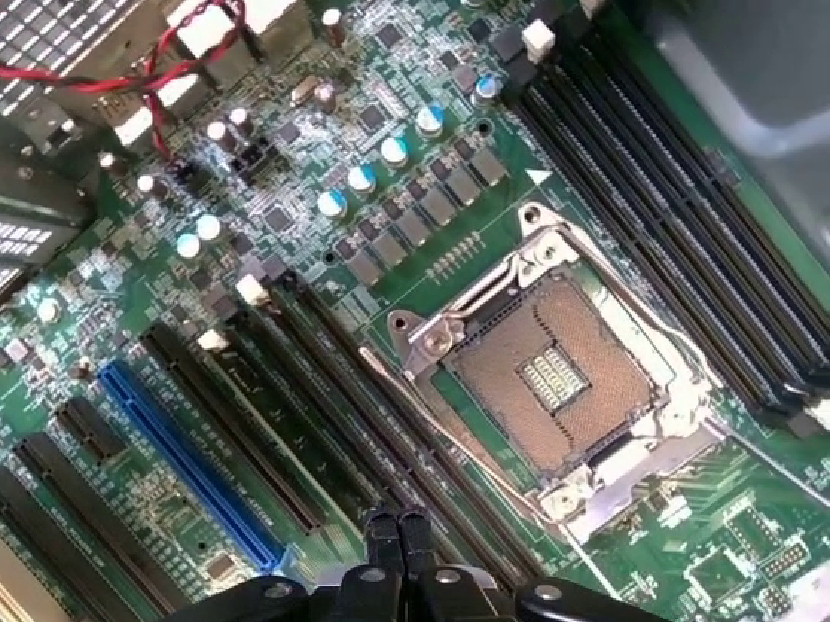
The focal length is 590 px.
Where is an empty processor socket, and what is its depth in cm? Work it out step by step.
Position in the image: (555, 374)
Endpoints: (500, 308), (605, 445)
Apparent size = sqrt((605 - 500)^2 + (445 - 308)^2) = 173 px
Physical size: about 5.9 cm
Depth = focal length * physical size / apparent size = 590 * 5.9 / 173 = 20.1 cm
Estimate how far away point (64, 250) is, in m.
0.205
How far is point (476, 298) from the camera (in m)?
0.195
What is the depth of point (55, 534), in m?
0.211
